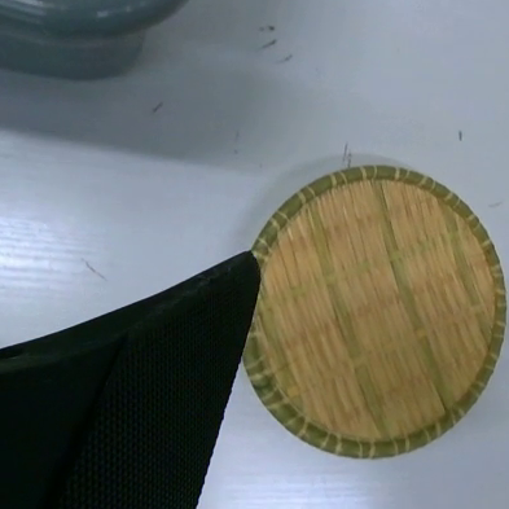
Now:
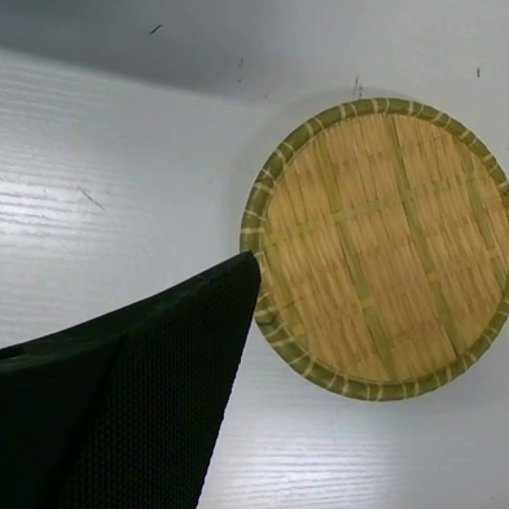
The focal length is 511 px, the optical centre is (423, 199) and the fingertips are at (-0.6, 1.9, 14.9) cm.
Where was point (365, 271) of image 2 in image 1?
[356, 330]
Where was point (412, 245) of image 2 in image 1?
[401, 303]
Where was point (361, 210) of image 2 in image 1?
[352, 271]
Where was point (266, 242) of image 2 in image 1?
[261, 308]
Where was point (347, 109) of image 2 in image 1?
[338, 177]
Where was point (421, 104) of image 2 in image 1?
[407, 169]
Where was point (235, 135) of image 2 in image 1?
[231, 205]
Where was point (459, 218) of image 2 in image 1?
[444, 275]
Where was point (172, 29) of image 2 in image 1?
[172, 107]
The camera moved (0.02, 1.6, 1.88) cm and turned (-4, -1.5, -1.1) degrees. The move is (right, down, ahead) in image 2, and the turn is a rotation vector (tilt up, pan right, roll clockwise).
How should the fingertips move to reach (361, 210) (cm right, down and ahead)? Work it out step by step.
Same point in image 1: (352, 271)
Lens distortion: small
With the camera's turn undone = (352, 271) rotated by (4, 1.5, 1.1) degrees = (365, 234)
Disparity in y = 234 − 210 = 24 px
Pixels from centre = 234 − 199 = 35 px
Depth = (focal length × move down − pixels from centre × move ahead) / disparity = (511 × 1.6 − 35 × 1.88) / 24 = (817.6 − 65.8) / 24 = 751.8 / 24 = 31.3 cm
Right of the camera = (x − centre x) × depth / focal length = (361 − 423) × 31.3 / 511 = -3.8 cm
Down from the camera = (y − centre y) × depth / focal length = (210 − 199) × 31.3 / 511 = 0.7 cm
Offset = (right, down, depth) − fingertips = (-3.8, 0.7, 31.3) − (-0.6, 1.9, 14.9) = (-3.2, -1.2, 16.4) cm
Between the fingers? no
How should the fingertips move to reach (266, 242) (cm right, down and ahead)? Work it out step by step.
Same point in image 1: (261, 308)
Lens distortion: small
With the camera's turn undone = (261, 308) rotated by (4, 1.5, 1.1) degrees = (276, 268)
Disparity in y = 268 − 242 = 26 px
Pixels from centre = 268 − 199 = 69 px
Depth = (focal length × move down − pixels from centre × move ahead) / disparity = (511 × 1.6 − 69 × 1.88) / 26 = (817.6 − 129.72) / 26 = 687.88 / 26 = 26.5 cm
Right of the camera = (x − centre x) × depth / focal length = (266 − 423) × 26.5 / 511 = -8.1 cm
Down from the camera = (y − centre y) × depth / focal length = (242 − 199) × 26.5 / 511 = 2.2 cm
Offset = (right, down, depth) − fingertips = (-8.1, 2.2, 26.5) − (-0.6, 1.9, 14.9) = (-7.5, 0.3, 11.6) cm
Between the fingers? no
